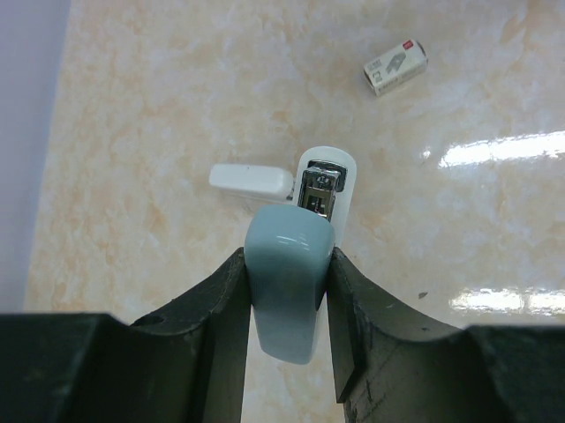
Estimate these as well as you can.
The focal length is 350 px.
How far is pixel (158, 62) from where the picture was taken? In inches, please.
19.6 in
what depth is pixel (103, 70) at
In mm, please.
544 mm
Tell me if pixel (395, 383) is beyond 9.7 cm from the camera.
No
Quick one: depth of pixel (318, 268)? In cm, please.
11.1 cm
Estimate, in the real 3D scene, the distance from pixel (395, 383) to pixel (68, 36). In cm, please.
75.9 cm
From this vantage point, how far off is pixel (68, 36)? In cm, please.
60.2 cm
